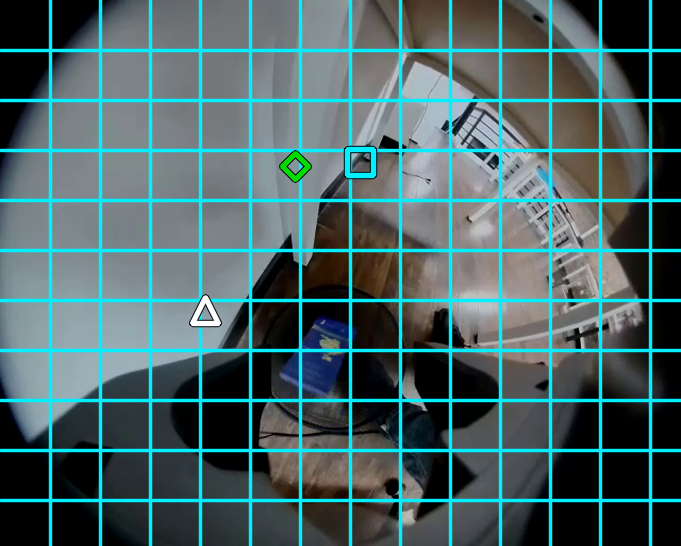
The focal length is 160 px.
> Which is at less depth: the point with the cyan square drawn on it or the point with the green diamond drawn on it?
The point with the green diamond drawn on it.
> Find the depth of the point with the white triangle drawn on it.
24.6 cm.
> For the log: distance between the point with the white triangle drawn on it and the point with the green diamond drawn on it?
30.9 cm.
